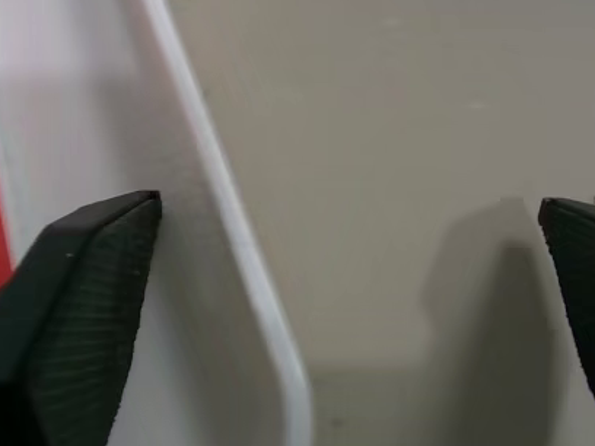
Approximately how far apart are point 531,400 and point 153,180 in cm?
7.6

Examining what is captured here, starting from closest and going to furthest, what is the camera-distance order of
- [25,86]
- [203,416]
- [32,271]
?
[32,271]
[203,416]
[25,86]

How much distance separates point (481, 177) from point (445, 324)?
2.9 cm

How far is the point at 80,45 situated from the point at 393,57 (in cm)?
6.7

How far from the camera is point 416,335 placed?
9.8 cm

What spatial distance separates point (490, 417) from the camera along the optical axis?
0.094 m

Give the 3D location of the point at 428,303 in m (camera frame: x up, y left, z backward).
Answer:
(-0.014, -0.023, -0.100)

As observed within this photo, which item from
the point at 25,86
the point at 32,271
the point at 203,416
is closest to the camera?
the point at 32,271

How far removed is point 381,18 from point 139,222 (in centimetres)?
6.7

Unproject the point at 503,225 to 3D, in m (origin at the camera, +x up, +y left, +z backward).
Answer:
(0.000, -0.038, -0.104)

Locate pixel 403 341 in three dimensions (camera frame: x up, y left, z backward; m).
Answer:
(-0.020, -0.018, -0.098)

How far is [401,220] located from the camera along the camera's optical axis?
0.105 metres

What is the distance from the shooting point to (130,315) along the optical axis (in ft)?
0.283

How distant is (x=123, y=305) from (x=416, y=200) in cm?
5.4

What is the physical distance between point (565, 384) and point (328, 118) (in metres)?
0.062

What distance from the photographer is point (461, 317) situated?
3.91 inches

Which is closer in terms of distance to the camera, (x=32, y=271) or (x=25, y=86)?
(x=32, y=271)

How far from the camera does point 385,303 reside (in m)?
0.100

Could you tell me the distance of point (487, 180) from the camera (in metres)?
0.107

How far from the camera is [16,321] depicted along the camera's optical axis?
0.063 m

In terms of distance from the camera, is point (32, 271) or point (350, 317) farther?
point (350, 317)

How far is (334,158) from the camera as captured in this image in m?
0.108
